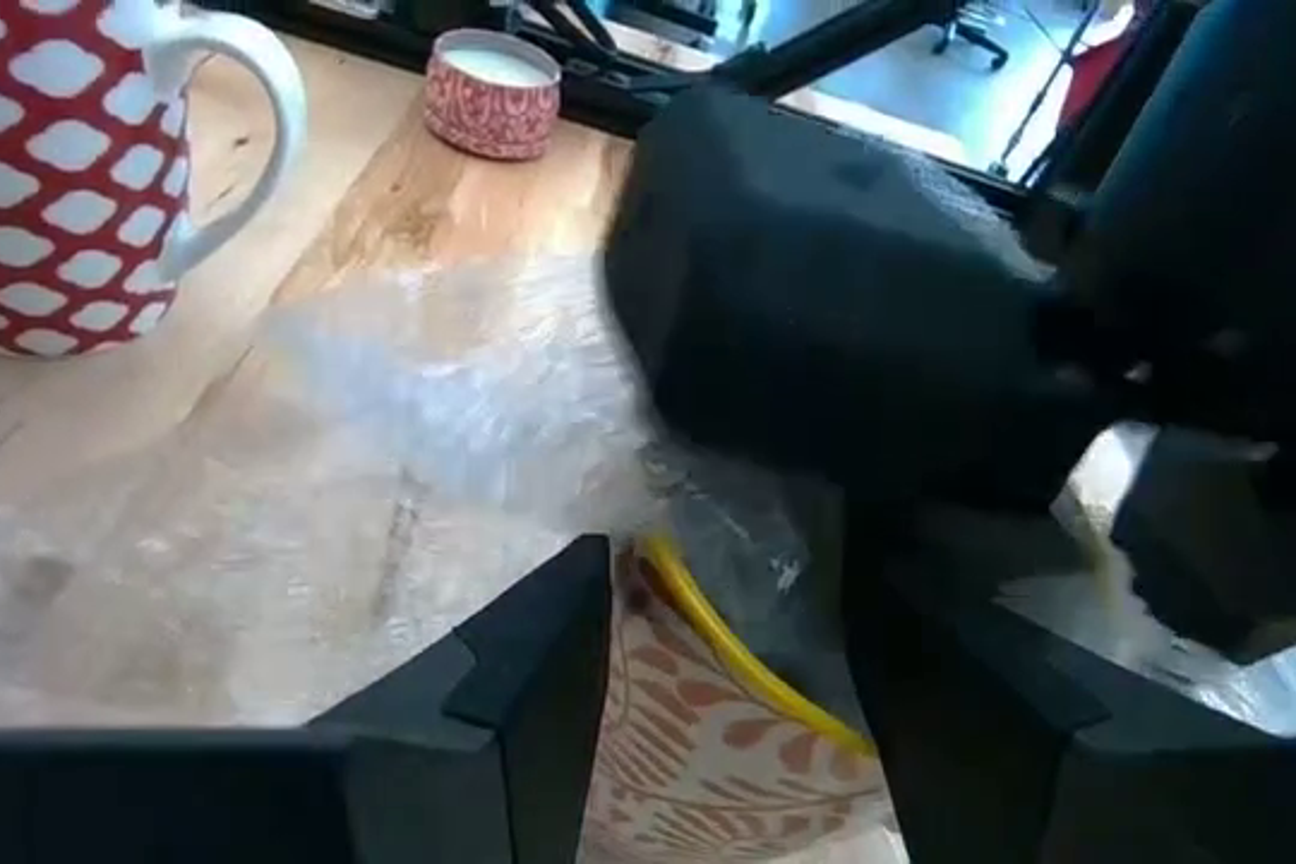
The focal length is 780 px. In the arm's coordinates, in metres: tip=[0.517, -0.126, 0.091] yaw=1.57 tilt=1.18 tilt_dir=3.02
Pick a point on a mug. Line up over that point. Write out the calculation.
Mug: pixel (42, 238)
Where the gripper would land: (731, 576)
Offset right in the image ≈ -0.146 m
Offset up in the image ≈ 0.093 m
Image right, in the arm's axes = (cos(yaw), sin(yaw)) = (cos(1.57), sin(1.57)) = (0.001, 1.000)
Image up, in the arm's axes = (-sin(yaw), cos(yaw)) = (-1.000, 0.001)
Move = offset right × image right + offset up × image up = -0.146 × (0.001, 1.000) + 0.093 × (-1.000, 0.001) = (-0.093, -0.146) m
Target = tip + move = (0.517, -0.126) + (-0.093, -0.146) = (0.424, -0.272) m
Distance to move = √((-0.093)² + (-0.146)²) = 0.173 m
Lined up before the move (within 0.02 m)? 0.173 ≥ 0.02, so no
